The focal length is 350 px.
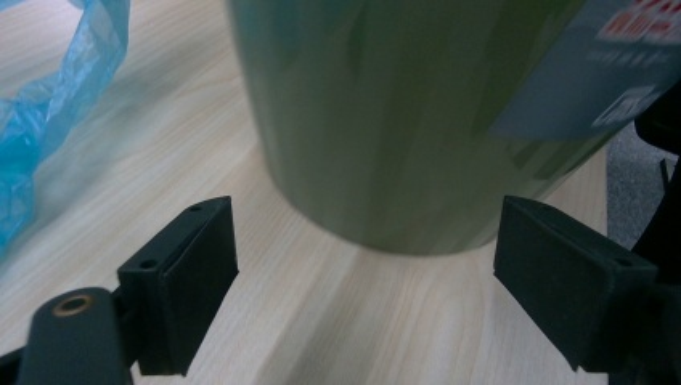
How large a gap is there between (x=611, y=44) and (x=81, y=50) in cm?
23.1

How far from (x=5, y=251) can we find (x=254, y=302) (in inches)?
4.44

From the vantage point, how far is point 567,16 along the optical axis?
76 millimetres

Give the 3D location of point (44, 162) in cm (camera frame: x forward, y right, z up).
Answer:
(18.4, -15.8, 1.6)

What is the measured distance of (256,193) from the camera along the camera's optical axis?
0.183 metres

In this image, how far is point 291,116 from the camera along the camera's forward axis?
0.425ft

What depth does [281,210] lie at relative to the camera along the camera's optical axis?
6.99 inches

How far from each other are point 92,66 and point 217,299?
0.180 metres

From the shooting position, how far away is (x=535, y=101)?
0.308 feet

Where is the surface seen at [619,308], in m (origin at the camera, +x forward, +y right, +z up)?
(0.064, 0.052, -0.021)

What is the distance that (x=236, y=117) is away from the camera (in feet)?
0.717

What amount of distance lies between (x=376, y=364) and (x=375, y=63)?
110 mm

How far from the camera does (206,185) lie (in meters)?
0.184

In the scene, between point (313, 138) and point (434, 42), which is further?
point (313, 138)

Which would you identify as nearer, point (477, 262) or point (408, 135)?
point (408, 135)

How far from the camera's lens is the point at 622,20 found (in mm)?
77

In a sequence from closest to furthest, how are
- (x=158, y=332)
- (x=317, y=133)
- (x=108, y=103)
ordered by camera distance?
(x=158, y=332)
(x=317, y=133)
(x=108, y=103)
